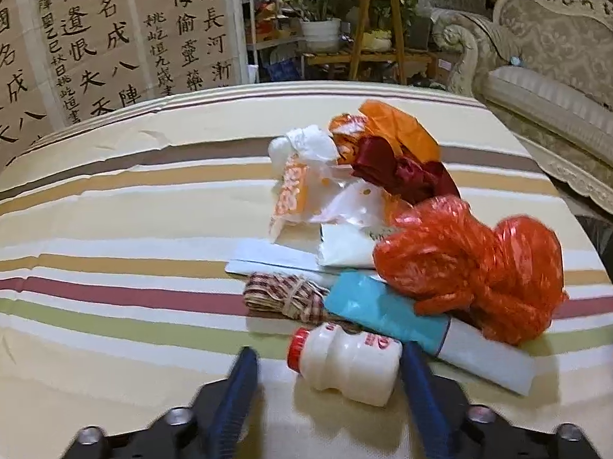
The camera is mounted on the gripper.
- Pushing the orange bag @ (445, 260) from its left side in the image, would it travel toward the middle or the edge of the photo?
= the edge
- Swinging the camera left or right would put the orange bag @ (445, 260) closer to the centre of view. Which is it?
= right
